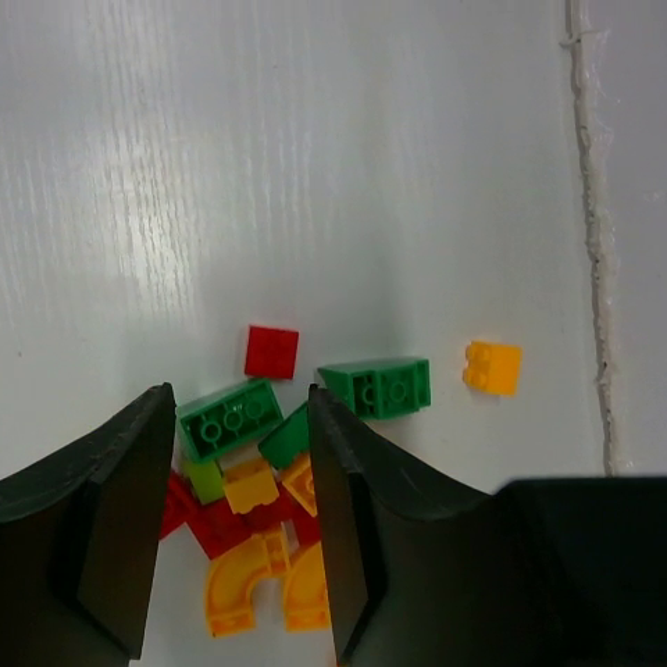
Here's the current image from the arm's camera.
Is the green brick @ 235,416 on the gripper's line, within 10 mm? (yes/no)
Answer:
no
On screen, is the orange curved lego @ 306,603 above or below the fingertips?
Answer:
The orange curved lego @ 306,603 appears below the fingertips in the photo.
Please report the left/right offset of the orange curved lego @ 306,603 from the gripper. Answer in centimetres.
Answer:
Something like 2.1 cm right.
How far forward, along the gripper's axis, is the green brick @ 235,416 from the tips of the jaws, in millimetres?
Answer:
Approx. 10 mm.
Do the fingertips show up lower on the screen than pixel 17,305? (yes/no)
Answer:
Yes.
